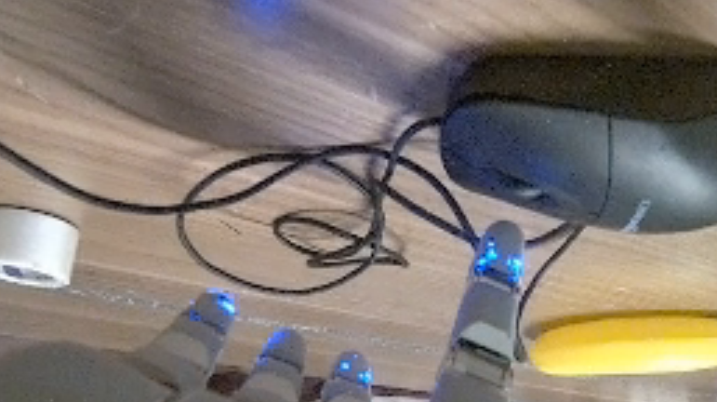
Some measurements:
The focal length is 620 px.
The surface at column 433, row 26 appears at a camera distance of 16.4 cm.
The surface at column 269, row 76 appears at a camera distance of 19.3 cm.
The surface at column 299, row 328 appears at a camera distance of 51.9 cm.
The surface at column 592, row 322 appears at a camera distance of 40.2 cm.
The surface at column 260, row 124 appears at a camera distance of 22.0 cm.
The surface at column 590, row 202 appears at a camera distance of 17.3 cm.
